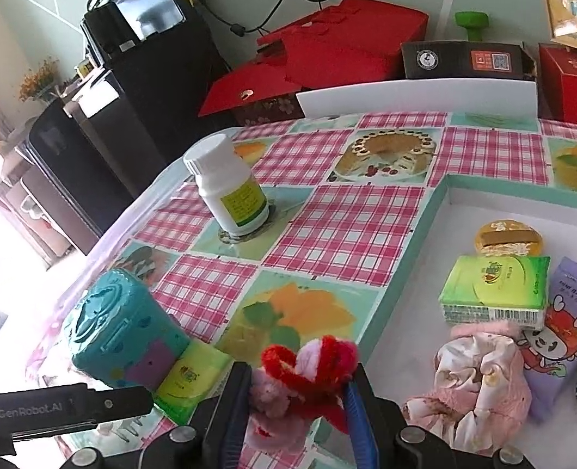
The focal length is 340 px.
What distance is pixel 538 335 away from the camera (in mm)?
140

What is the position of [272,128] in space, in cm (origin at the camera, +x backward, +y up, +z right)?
(-55.4, 18.3, -2.7)

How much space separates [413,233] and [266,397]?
0.529 ft

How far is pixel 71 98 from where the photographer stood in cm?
78.7

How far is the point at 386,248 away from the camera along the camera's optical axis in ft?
0.862

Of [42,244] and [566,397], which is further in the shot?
[42,244]

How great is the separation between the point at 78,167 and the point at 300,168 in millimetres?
595

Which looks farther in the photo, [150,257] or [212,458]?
[150,257]

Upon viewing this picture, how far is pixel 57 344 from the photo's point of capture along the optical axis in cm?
35.5

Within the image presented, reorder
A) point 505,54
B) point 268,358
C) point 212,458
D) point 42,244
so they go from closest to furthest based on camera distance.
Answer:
point 212,458
point 268,358
point 505,54
point 42,244

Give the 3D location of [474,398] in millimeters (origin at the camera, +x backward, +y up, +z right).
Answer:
(-129, -76, 91)

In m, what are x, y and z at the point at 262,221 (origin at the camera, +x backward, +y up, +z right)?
(-0.356, 0.014, -0.028)

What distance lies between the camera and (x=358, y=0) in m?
0.602

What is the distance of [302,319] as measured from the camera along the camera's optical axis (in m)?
0.243

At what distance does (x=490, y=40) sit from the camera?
534mm

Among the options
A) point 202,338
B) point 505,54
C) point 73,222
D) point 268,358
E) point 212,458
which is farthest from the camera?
point 73,222

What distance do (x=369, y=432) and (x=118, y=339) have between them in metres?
0.182

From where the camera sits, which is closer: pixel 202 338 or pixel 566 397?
pixel 566 397

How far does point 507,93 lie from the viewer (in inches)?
14.30

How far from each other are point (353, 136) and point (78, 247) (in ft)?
3.153

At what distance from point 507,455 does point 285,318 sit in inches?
7.97

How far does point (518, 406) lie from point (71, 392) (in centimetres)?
21.8

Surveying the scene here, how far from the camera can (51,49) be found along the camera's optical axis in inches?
53.12
